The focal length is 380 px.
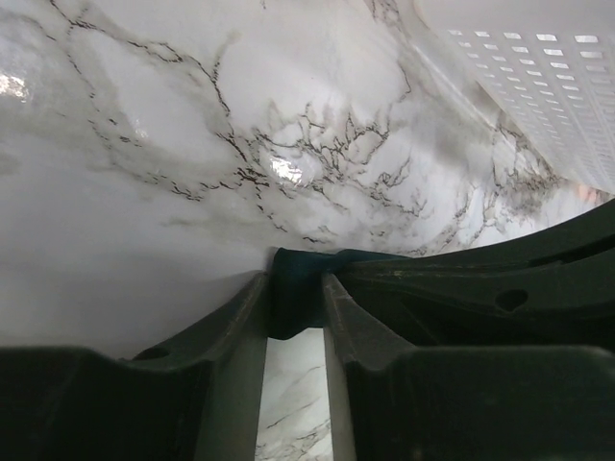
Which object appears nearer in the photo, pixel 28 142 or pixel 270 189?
pixel 28 142

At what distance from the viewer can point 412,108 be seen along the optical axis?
0.20m

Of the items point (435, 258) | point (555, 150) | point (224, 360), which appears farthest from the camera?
point (555, 150)

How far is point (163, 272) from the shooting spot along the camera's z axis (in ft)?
0.41

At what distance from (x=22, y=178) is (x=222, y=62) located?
0.07 m

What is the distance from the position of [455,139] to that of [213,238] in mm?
169

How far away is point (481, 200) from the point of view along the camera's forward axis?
273 mm

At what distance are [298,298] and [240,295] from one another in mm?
47

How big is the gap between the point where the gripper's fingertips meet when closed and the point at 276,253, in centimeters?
1.5

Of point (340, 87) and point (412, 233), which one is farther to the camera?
point (412, 233)

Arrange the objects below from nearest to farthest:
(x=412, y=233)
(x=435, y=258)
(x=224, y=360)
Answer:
(x=224, y=360), (x=435, y=258), (x=412, y=233)

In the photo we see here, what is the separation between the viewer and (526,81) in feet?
0.61

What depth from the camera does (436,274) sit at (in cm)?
13.8

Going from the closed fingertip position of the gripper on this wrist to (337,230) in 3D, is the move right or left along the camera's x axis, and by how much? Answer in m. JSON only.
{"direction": "right", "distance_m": 0.019}

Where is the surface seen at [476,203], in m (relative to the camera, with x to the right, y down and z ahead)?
(0.119, -0.023, 0.268)

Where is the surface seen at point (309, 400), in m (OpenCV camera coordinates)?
(0.000, 0.083, 0.188)

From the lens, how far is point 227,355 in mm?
76

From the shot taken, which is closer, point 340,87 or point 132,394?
point 132,394

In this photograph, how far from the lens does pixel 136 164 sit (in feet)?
0.38

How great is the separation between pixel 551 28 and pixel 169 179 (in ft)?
0.49

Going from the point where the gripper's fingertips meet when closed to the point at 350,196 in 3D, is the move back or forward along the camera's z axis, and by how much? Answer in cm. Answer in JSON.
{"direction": "forward", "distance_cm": 3.0}

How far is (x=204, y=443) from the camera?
6.6 cm

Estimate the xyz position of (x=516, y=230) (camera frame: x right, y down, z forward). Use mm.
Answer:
(181, -4, 328)

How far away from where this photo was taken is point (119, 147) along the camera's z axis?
0.361 feet

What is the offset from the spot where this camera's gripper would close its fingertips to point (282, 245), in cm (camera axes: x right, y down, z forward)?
(-0.5, -1.4, 0.9)

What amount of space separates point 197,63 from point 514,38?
0.13 meters
